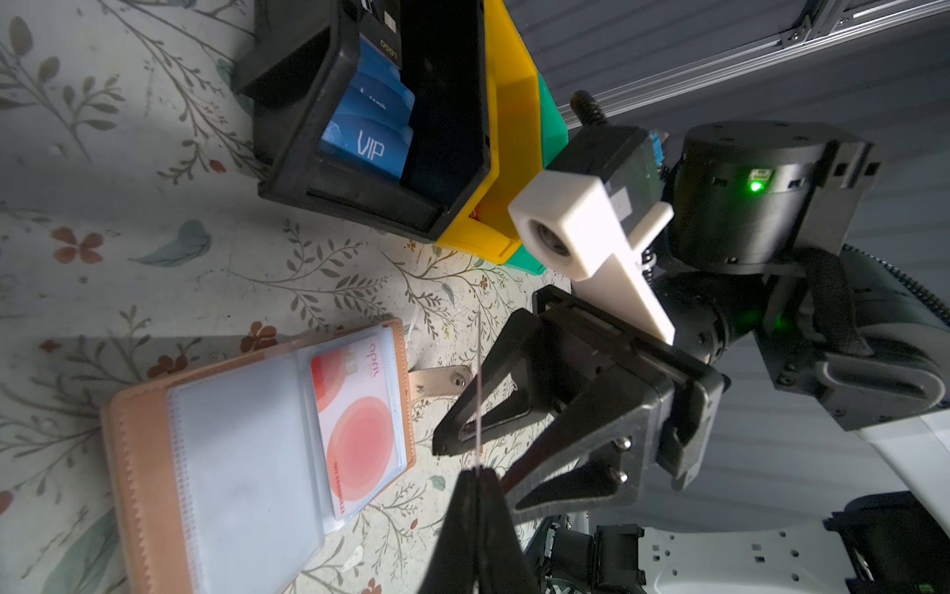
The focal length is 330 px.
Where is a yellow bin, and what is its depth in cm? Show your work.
Location: (486, 238)
Edge pixels: (479, 257), (522, 41)
Apparent span = √((522 − 479)² + (257 − 41)²) = 220 px
Real span ≈ 18.8 cm
Depth = focal length × real span / apparent span = 330 × 18.8 / 220 = 28.2 cm
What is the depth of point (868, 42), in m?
0.551
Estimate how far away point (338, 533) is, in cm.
19.4
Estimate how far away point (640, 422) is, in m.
0.120
